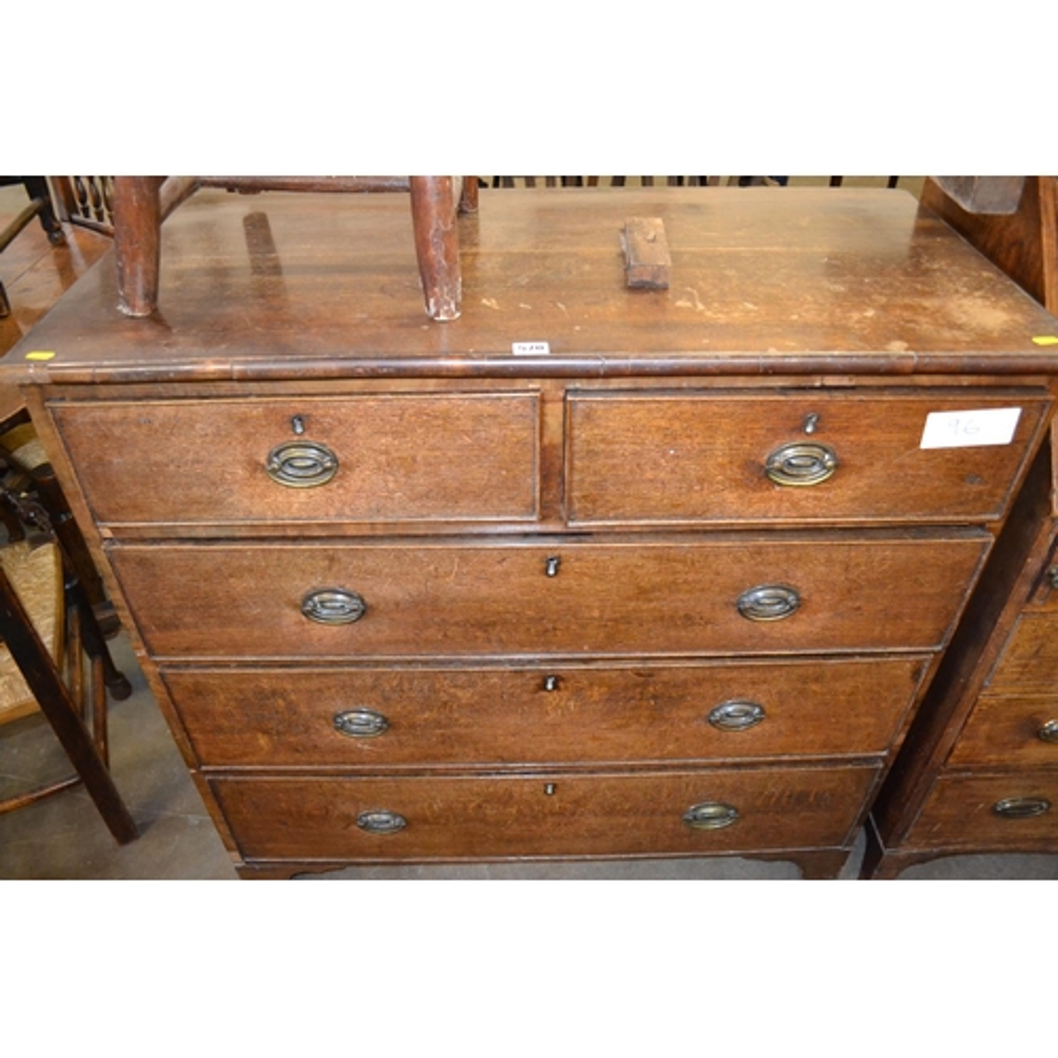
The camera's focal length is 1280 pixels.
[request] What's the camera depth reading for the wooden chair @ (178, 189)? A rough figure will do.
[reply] 1.3 m
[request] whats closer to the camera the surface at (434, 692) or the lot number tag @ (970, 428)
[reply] The lot number tag @ (970, 428)
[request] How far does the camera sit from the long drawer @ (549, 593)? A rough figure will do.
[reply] 1.4 m
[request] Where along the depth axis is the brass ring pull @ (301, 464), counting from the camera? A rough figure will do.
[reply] 1.3 m
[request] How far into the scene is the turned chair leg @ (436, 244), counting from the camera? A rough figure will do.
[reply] 1.3 m
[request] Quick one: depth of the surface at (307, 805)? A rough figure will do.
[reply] 1.7 m
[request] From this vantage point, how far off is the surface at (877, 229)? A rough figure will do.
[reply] 1.5 m
